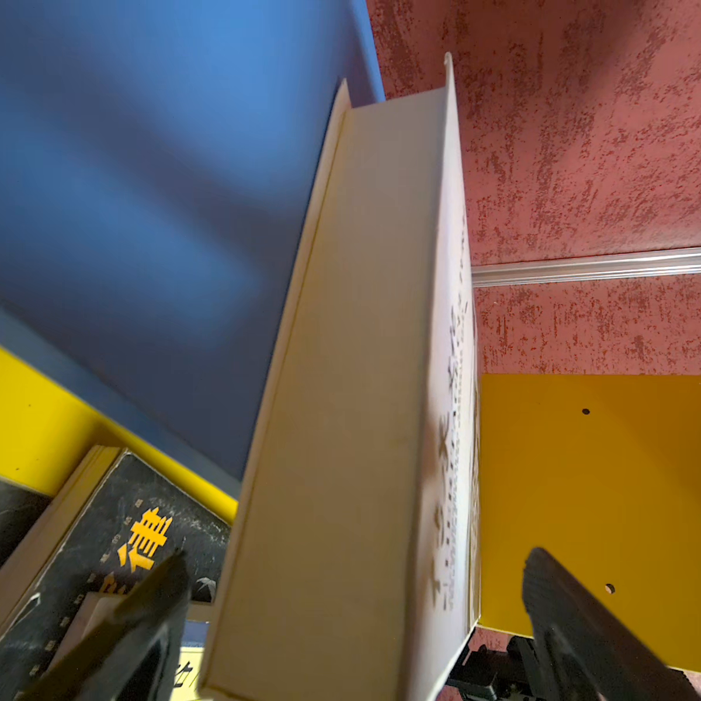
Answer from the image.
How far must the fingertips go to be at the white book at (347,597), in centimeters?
about 2.3 cm
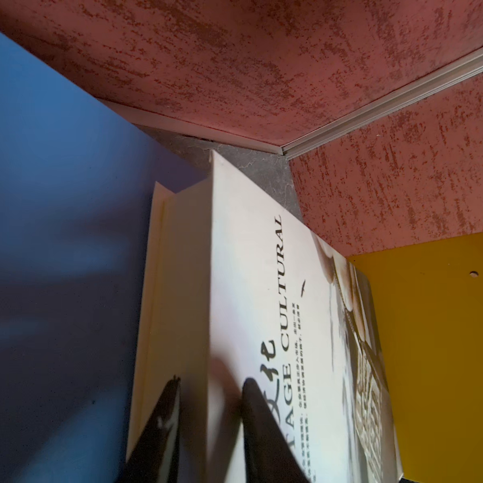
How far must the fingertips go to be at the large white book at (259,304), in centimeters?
about 3.9 cm
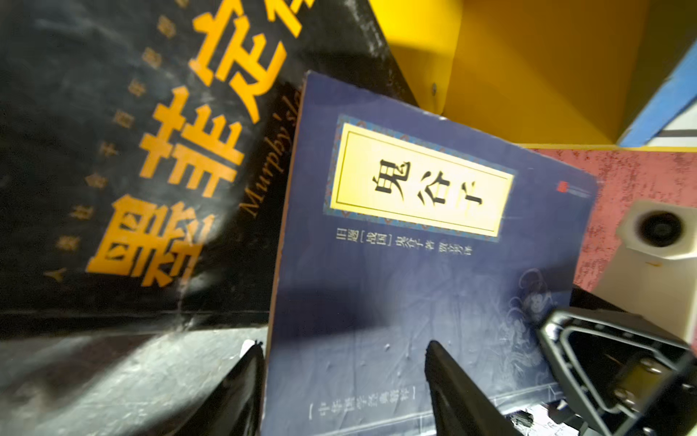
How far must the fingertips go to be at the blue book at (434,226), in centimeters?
about 6.3 cm
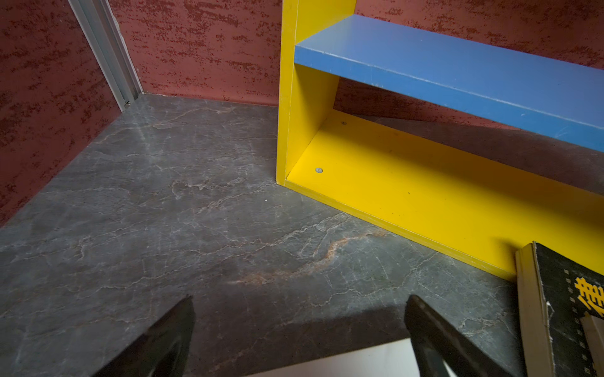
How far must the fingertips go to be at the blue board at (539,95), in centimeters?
about 21.0 cm
